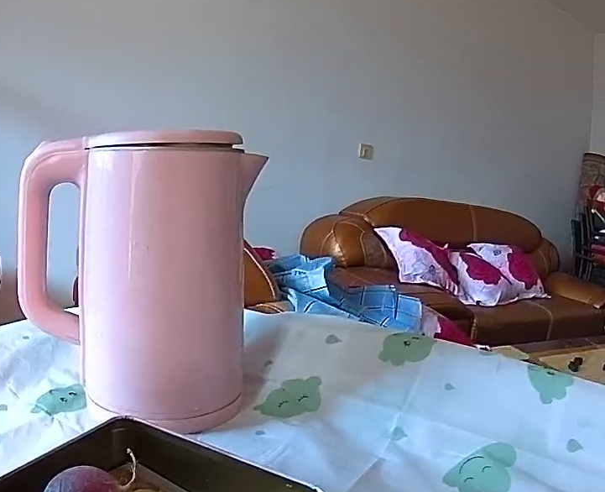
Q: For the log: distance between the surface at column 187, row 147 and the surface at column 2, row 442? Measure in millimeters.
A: Approximately 257 mm
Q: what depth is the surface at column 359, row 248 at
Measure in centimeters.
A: Approximately 261.0 cm
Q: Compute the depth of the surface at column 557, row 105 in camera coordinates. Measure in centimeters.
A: Approximately 393.7 cm
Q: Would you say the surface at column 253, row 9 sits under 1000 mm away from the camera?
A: No
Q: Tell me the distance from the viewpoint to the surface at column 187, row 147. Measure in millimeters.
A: Approximately 353 mm
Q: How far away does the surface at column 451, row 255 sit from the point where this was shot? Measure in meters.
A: Approximately 2.724 m
